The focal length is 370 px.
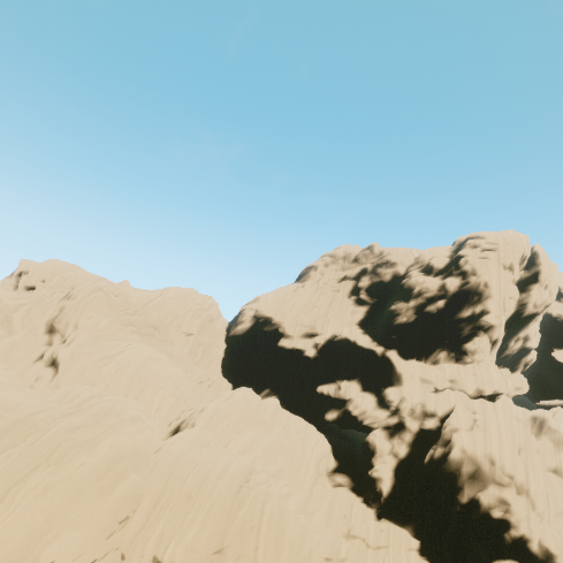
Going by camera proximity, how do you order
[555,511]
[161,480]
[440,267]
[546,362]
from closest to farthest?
1. [161,480]
2. [555,511]
3. [440,267]
4. [546,362]

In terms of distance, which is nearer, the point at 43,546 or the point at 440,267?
the point at 43,546

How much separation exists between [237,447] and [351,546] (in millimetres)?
11694

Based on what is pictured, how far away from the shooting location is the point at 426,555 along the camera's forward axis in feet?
99.6

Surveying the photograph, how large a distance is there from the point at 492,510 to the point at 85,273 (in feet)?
179

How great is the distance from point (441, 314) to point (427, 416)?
37.2 feet

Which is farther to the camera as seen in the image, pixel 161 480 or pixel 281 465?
pixel 281 465

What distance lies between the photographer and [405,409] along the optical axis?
3438cm

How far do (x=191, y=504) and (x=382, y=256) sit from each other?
40.7m

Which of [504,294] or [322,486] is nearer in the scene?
[322,486]

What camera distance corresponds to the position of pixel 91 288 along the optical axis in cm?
4002

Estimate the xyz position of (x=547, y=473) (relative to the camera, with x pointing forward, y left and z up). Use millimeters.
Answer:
(32006, -24305, -17589)

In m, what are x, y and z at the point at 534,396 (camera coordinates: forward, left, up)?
(50.59, -36.44, -16.61)

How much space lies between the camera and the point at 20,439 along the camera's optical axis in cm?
2037

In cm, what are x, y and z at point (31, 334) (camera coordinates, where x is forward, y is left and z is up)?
(3632, 2350, -509)

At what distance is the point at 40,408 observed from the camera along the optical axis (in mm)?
22870

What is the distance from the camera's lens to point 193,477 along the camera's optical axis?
23.6 m

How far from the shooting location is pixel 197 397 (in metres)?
41.6

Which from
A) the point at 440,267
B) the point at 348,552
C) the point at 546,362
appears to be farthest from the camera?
the point at 546,362

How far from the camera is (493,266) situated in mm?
39531

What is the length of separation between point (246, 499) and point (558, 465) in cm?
2906

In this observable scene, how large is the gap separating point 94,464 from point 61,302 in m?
24.3

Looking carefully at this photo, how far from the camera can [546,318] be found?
183ft
